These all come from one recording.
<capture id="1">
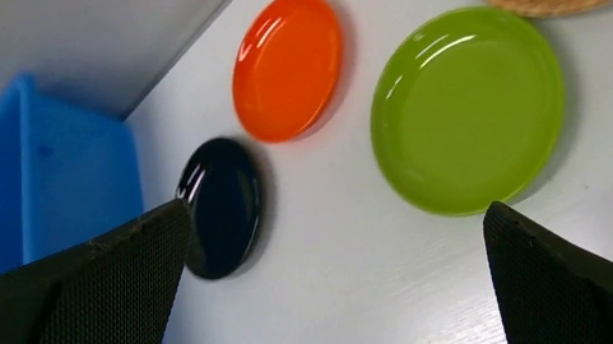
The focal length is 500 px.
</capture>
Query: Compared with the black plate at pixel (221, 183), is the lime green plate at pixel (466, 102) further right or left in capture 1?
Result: Right.
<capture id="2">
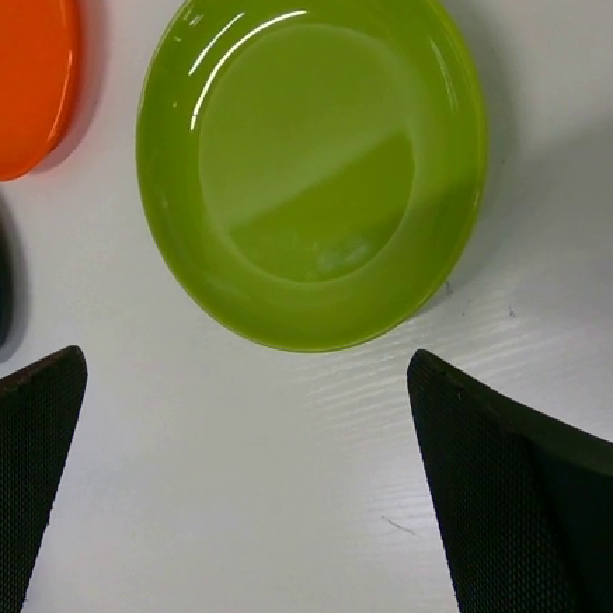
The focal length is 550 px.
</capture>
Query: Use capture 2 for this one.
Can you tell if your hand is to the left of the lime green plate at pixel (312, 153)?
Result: Yes.
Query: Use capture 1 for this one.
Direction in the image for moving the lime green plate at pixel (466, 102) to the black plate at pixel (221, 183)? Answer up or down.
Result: Down.
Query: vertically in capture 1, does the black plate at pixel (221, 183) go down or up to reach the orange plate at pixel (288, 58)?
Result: Up.
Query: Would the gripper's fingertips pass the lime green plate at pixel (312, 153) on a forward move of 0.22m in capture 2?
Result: Yes.
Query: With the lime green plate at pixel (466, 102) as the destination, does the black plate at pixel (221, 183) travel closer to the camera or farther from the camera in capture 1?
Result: Closer.
